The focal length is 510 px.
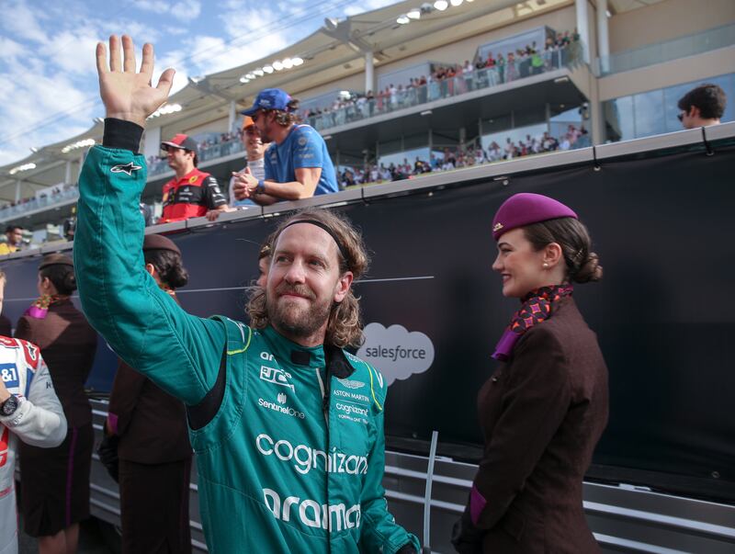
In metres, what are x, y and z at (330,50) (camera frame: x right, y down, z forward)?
(-2.03, -12.35, 27.64)

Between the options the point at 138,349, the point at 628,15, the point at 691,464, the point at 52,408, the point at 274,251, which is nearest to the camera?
the point at 138,349

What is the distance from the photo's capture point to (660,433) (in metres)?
2.10

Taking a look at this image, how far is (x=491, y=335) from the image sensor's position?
8.13 ft

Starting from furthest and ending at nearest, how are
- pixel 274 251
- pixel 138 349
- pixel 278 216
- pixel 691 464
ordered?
pixel 278 216
pixel 691 464
pixel 274 251
pixel 138 349

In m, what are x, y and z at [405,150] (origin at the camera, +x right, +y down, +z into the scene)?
(1.83, -6.08, 24.25)

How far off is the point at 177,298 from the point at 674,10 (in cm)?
2414

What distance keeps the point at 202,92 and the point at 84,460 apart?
105 feet

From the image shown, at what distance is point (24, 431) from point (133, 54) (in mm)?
2105

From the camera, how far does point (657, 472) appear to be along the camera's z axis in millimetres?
2102

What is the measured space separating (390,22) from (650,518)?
26002mm

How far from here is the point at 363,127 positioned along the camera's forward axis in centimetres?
2373

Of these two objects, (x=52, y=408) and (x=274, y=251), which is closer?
(x=274, y=251)

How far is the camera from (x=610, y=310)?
2.25 m

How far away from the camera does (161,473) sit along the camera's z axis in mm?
2680

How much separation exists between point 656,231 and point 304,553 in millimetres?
1878

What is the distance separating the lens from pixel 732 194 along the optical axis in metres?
2.05

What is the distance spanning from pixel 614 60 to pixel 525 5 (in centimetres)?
476

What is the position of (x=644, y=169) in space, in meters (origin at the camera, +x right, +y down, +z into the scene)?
(1.23, -0.48, 2.25)

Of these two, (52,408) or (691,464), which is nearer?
(691,464)

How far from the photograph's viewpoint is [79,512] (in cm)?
332

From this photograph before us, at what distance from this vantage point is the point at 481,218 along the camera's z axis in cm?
259
